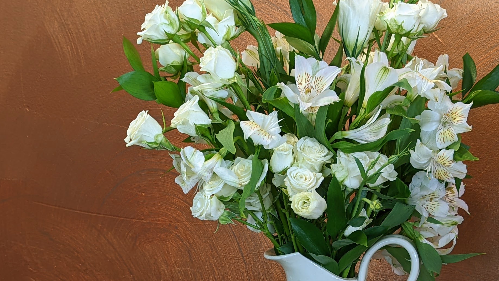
Estimate the distance that separates the bouquet of white flowers located at [313, 120] and the spot at [489, 146].
Options: 7 inches | 14 inches
Answer: 14 inches
Estimate the distance that separates the spot at [195, 16] and the spot at [452, 264].
Options: 80 inches | 42 inches | 22 inches | 153 inches
Answer: 22 inches
Camera-to-bouquet of white flowers range?
Options: 61 inches | 43 inches
Answer: 43 inches
Which lies at a shorter distance from the camera: the spot at [195, 16] or the spot at [452, 264]?
Options: the spot at [452, 264] | the spot at [195, 16]
Answer: the spot at [195, 16]
How far from the camera would you say the spot at [489, 146] is?
Options: 79 inches | 53 inches | 117 inches
Answer: 53 inches
Estimate how far from the lens the spot at [425, 205] is.
Options: 26 inches | 47 inches
Answer: 47 inches
